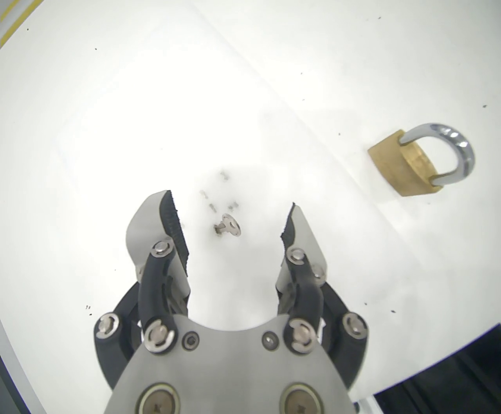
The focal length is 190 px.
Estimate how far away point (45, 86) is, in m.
0.21
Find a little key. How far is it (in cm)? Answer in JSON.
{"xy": [227, 224], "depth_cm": 15.6}
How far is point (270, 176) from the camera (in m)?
0.16
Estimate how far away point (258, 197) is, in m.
0.16
